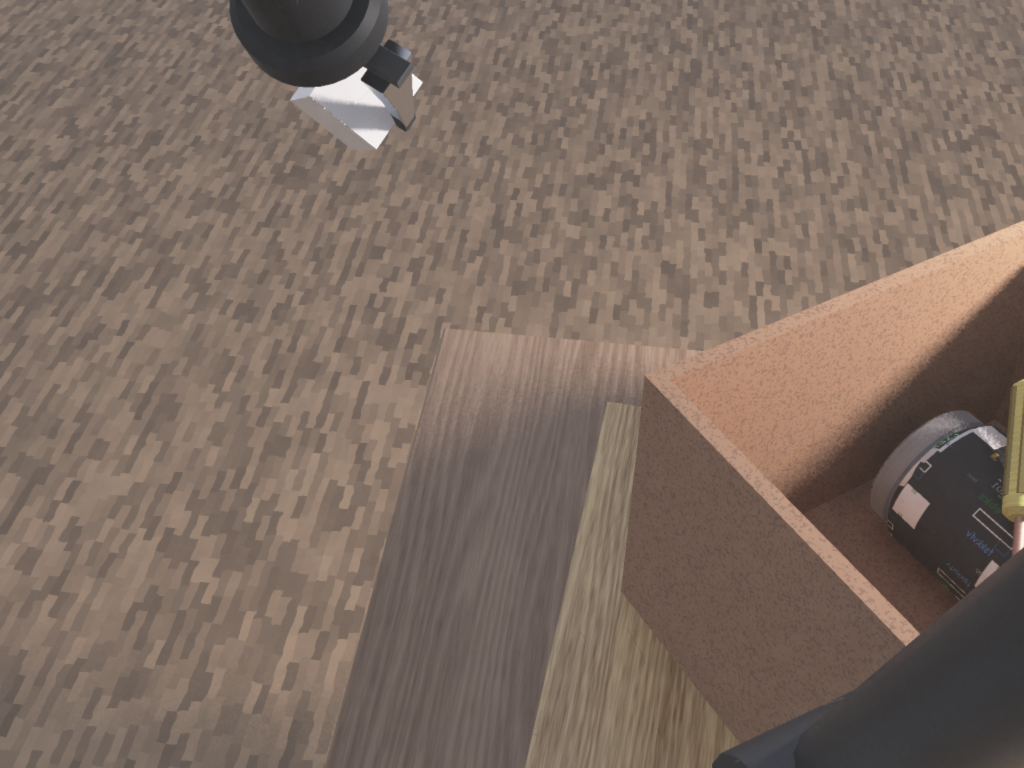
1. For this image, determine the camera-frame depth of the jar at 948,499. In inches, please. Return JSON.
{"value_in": 23.9}
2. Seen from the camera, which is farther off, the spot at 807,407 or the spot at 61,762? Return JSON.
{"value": "spot at 61,762"}
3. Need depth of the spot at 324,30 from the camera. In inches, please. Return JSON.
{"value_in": 20.7}
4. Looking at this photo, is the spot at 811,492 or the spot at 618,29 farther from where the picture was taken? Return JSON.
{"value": "spot at 618,29"}
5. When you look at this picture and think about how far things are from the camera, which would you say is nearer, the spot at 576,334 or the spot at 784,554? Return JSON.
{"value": "spot at 784,554"}
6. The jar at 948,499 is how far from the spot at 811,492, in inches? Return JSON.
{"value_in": 3.6}
